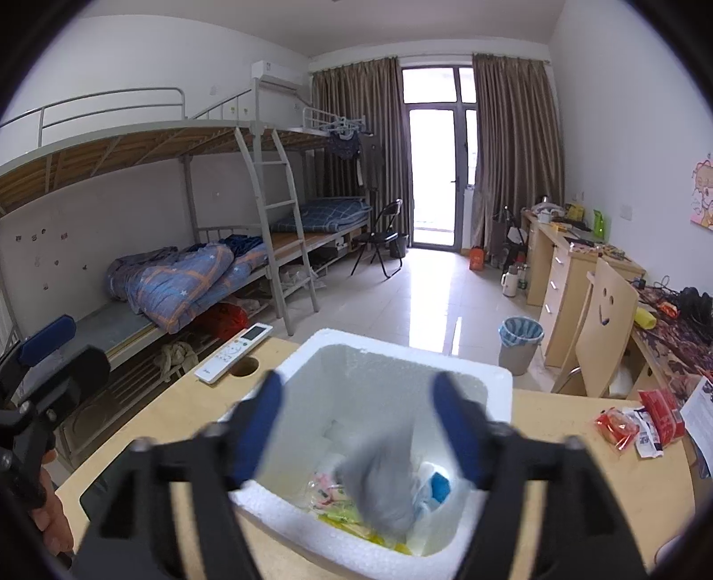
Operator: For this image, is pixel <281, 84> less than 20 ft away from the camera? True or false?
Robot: True
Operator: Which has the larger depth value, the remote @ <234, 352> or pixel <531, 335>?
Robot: Pixel <531, 335>
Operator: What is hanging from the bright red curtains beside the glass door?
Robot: The curtains are brown, not bright red.
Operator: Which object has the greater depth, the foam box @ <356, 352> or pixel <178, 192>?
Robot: Pixel <178, 192>
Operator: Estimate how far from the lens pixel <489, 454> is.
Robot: 0.2 ft
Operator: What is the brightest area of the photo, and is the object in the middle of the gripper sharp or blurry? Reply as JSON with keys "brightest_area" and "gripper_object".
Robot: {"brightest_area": "glass door", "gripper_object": "blurry"}
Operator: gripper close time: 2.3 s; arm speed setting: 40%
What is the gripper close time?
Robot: 2.3 s
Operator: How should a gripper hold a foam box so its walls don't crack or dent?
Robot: Gently, with light, even pressure
